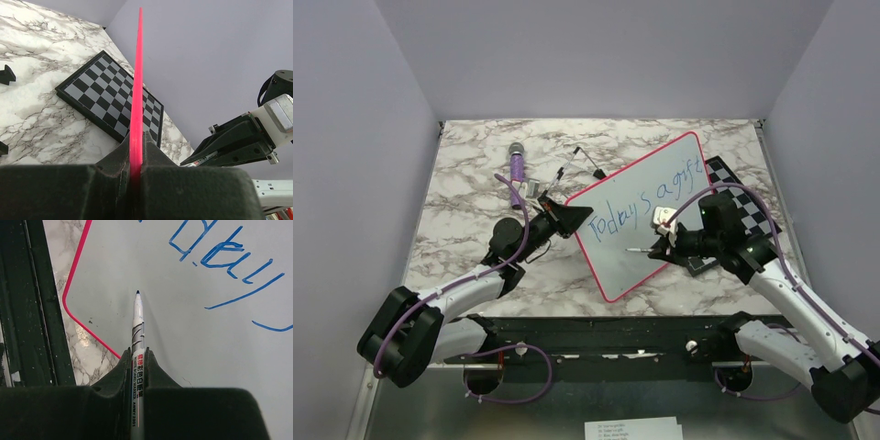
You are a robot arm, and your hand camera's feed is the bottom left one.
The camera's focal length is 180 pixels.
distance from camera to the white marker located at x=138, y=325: 143 mm
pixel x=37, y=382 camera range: 291 mm
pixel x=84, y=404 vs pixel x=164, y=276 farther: Pixel x=164, y=276
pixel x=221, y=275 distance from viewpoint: 161 mm
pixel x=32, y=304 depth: 306 mm
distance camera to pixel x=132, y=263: 187 mm
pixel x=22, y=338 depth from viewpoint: 297 mm
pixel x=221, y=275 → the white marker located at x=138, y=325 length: 89 mm
